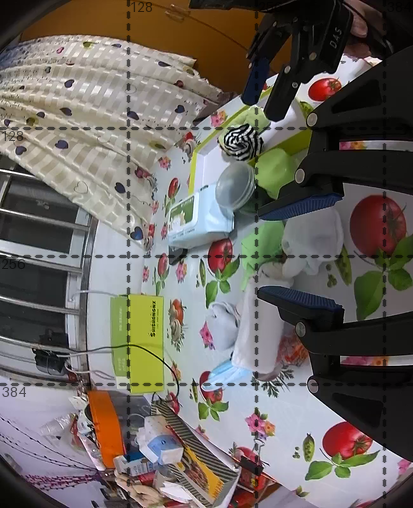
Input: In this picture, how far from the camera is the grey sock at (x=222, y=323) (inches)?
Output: 8.2 inches
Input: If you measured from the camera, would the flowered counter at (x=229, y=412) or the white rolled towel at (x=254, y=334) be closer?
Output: the white rolled towel
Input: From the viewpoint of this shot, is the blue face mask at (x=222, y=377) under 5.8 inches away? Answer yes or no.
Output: no
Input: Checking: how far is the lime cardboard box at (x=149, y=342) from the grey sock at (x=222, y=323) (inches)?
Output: 12.8 inches
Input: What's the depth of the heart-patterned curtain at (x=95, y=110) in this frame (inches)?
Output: 18.1 inches
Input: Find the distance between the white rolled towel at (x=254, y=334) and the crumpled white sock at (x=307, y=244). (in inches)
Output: 4.0 inches
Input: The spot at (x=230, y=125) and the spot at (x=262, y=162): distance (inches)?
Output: 6.9 inches
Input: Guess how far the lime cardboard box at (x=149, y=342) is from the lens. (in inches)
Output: 17.5 inches
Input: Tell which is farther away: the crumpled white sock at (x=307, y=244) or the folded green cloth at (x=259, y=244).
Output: the folded green cloth
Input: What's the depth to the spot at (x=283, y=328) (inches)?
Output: 7.3 inches
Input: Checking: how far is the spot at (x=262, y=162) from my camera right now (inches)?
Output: 8.2 inches
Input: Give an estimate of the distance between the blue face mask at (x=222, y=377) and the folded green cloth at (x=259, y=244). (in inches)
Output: 7.6 inches
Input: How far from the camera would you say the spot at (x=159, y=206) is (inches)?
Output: 26.1 inches
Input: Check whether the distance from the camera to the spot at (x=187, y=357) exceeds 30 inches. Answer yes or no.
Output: no
